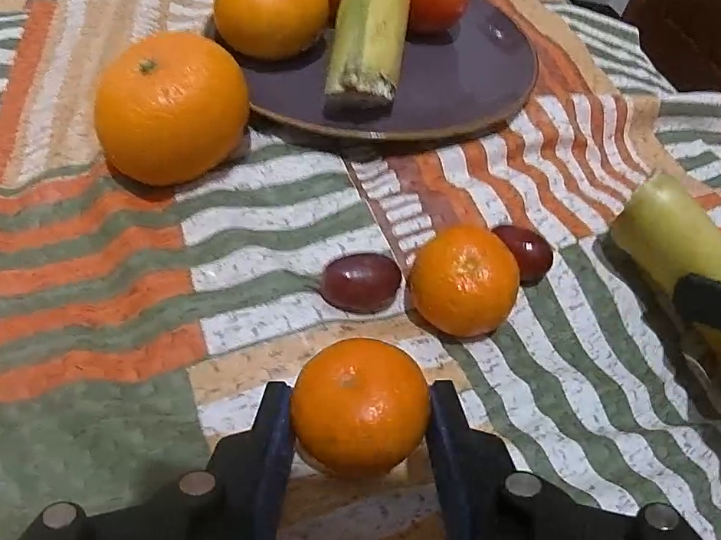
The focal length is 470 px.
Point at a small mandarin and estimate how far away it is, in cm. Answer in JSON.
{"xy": [362, 406], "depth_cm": 9.7}
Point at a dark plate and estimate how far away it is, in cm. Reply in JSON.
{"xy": [461, 88], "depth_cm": 23.7}
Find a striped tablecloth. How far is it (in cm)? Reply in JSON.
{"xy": [54, 257], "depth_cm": 15.9}
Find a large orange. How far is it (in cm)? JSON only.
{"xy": [172, 109], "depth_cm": 15.5}
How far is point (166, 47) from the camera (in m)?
0.16
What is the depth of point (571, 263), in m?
0.18
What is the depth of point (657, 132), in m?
0.27
